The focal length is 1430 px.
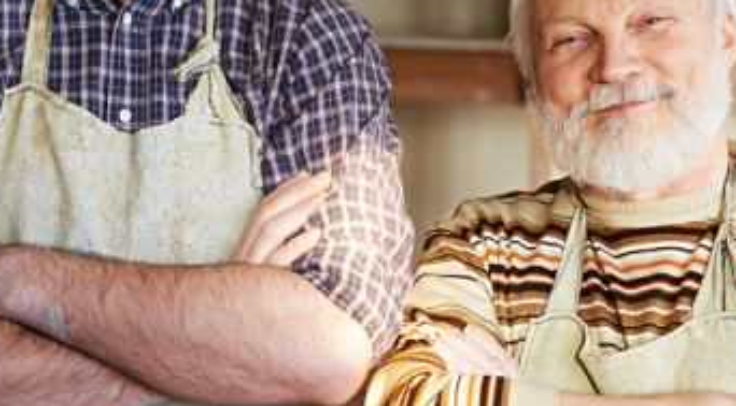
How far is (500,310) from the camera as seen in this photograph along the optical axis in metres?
1.50

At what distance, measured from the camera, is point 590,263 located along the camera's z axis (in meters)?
1.50

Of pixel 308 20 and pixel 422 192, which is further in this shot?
pixel 422 192

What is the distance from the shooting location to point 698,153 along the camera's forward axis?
1470 mm

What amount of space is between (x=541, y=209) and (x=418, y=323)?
0.67ft

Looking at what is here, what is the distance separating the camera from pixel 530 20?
1.55 meters

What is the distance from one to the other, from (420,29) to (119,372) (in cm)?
218

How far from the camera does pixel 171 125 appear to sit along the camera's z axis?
149cm

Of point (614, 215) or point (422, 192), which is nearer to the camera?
point (614, 215)

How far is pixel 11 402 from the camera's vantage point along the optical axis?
4.59 feet

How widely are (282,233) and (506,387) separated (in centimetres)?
28

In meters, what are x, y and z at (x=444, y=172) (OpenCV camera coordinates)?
(0.19, -0.07, 3.46)

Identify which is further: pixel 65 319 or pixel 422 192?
pixel 422 192

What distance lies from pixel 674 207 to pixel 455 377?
0.31 m

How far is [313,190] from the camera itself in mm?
1458

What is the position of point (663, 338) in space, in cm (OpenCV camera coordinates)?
(29, 13, 142)

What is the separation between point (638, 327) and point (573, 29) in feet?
1.03

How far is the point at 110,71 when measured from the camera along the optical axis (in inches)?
59.3

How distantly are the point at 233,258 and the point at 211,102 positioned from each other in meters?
0.17

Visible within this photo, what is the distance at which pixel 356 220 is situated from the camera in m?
1.45

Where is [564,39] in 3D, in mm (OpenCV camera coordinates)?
(209, -173, 1501)
